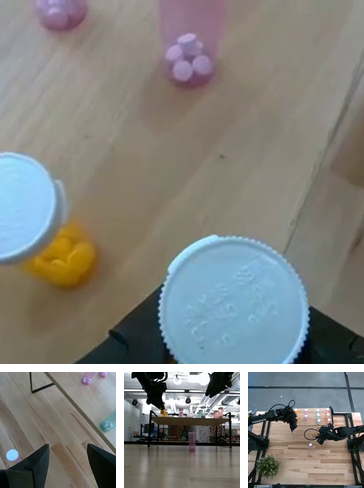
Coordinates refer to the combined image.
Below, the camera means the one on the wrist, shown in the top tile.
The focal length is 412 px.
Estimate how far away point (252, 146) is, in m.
0.171
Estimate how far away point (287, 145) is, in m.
0.172
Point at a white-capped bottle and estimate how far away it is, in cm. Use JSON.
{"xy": [234, 311], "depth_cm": 7.1}
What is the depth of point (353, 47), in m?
0.186
